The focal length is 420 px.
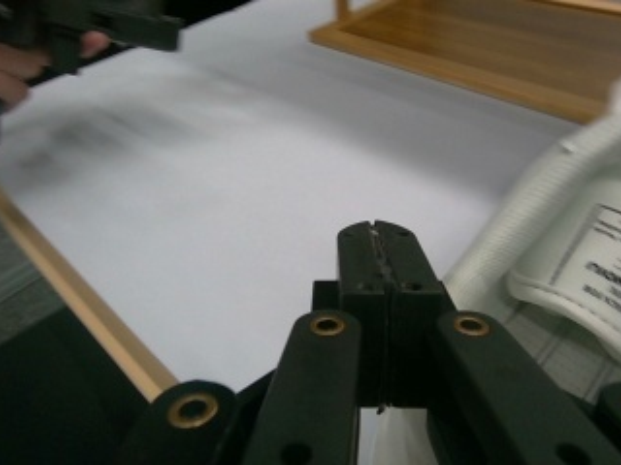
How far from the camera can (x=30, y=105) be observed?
39.8cm

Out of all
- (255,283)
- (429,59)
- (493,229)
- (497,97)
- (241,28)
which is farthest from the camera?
(241,28)

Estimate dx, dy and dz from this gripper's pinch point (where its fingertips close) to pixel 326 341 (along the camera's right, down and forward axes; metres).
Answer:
(-0.013, 0.011, -0.045)

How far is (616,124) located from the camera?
157mm

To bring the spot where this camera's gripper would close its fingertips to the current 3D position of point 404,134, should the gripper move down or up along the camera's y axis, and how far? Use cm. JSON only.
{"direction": "up", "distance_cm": 7.8}

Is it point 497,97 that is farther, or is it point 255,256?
point 497,97

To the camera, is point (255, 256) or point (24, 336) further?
point (24, 336)

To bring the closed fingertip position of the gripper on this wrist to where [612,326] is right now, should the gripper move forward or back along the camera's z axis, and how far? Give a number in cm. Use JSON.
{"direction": "forward", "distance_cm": 3.4}

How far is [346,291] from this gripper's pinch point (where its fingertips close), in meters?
0.034

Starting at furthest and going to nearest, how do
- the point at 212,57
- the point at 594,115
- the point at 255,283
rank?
the point at 212,57 → the point at 594,115 → the point at 255,283

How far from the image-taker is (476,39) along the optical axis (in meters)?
0.392

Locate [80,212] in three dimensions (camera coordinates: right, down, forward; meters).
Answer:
(-0.150, -0.013, 0.284)

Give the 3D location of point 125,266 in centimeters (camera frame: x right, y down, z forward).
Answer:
(-10.5, 1.9, 24.6)

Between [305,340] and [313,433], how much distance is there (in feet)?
0.063

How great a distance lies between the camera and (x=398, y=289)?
0.078 metres

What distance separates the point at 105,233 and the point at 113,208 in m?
0.023

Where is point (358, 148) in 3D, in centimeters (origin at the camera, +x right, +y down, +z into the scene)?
(3.4, -6.0, 29.9)

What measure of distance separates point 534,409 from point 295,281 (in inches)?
6.98

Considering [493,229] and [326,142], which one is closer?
[493,229]

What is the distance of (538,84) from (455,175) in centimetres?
13.3

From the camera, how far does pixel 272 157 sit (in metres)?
0.302

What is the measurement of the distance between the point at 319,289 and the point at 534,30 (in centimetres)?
42.5

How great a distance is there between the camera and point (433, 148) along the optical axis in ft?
0.950

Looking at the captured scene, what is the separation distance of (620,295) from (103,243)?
26.5cm

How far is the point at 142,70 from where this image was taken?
424 mm

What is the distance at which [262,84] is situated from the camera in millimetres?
380

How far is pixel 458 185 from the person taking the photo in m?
0.261
